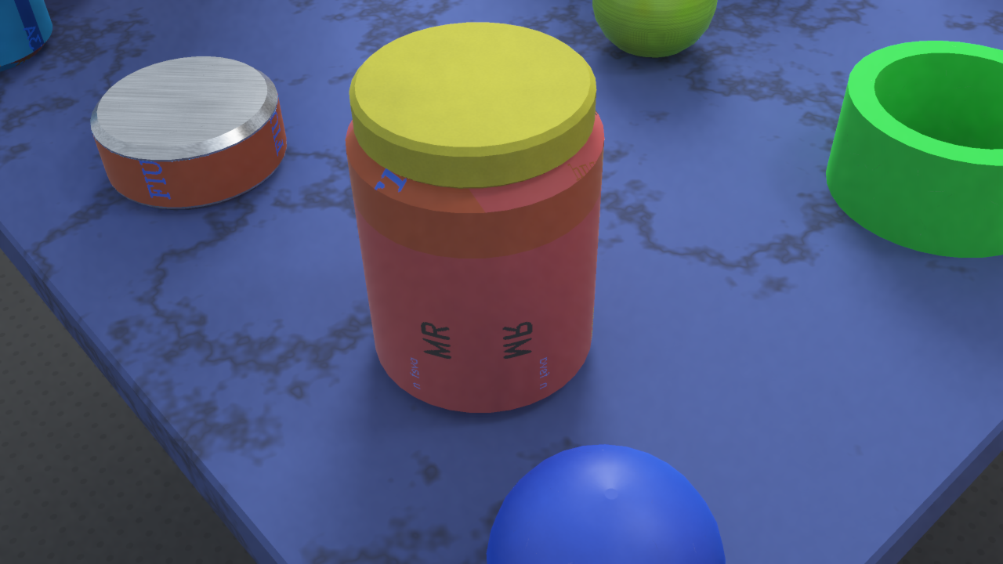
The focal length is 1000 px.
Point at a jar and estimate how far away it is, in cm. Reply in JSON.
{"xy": [478, 211], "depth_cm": 29.8}
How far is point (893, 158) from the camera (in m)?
0.412
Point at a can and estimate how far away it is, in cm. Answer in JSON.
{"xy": [190, 132], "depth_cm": 44.3}
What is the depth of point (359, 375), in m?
0.382
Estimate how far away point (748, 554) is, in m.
0.322
